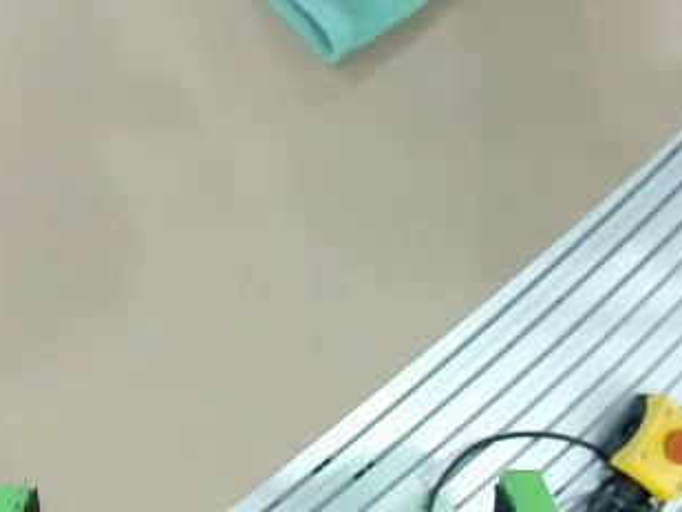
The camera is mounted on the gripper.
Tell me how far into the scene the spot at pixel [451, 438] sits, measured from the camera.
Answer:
74.0cm.
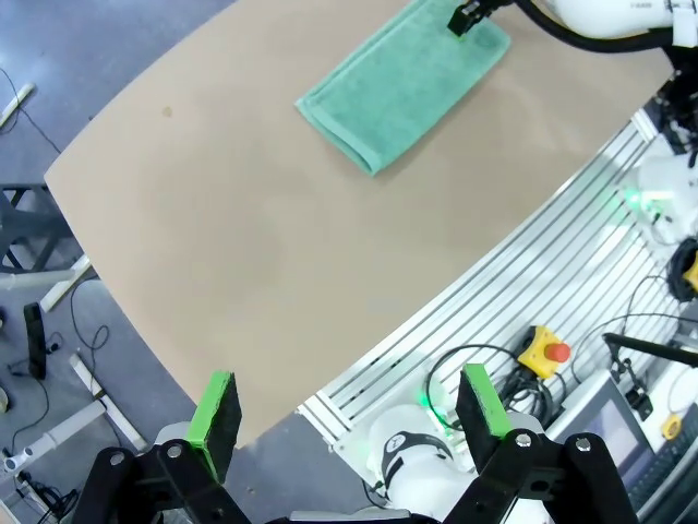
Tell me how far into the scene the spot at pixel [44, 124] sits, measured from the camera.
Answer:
139.1cm.
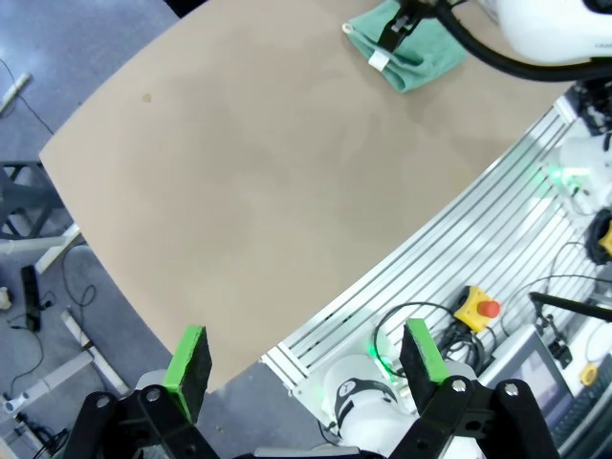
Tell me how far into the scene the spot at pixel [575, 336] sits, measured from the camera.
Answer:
71.4cm.
